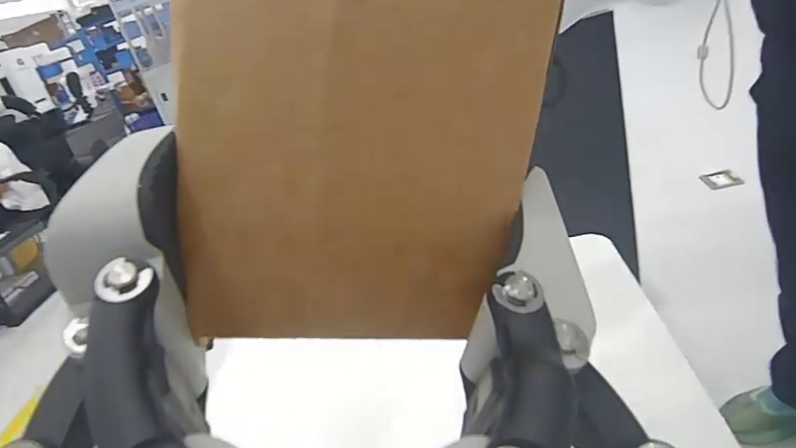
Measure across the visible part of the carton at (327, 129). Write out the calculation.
Real size ≈ 7.9 cm
Opposite edges: (174, 134), (537, 123)
Apparent size = √((537 - 174)² + (134 - 123)²) = 363 px
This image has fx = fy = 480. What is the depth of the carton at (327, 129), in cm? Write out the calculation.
Depth = focal length · real size / apparent size = 480 · 7.9 / 363 = 10.4 cm
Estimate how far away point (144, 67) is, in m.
6.052
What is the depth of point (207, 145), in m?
0.103
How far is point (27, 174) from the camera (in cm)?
300.0
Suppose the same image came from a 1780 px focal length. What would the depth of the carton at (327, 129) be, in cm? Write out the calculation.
Depth = focal length · real size / apparent size = 1780 · 7.9 / 363 = 38.7 cm
